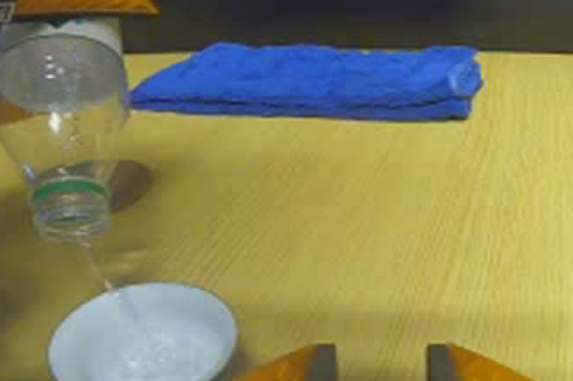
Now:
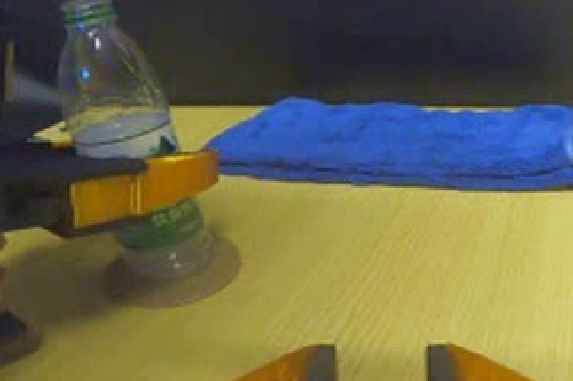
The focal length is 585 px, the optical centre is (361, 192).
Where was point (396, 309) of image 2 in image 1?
[276, 220]
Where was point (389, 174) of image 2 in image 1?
[294, 109]
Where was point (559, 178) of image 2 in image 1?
[443, 108]
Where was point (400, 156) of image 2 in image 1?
[305, 94]
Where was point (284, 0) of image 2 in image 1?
out of view
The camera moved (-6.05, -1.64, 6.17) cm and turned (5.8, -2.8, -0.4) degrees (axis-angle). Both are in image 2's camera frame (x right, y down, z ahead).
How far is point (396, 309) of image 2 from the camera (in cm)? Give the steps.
In image 1: (276, 220)
Lens distortion: too large to triangulate
Estimated depth ≈ 34.3 cm
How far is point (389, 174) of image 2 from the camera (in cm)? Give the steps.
In image 1: (294, 109)
Lens distortion: too large to triangulate
Estimated depth ≈ 50.4 cm
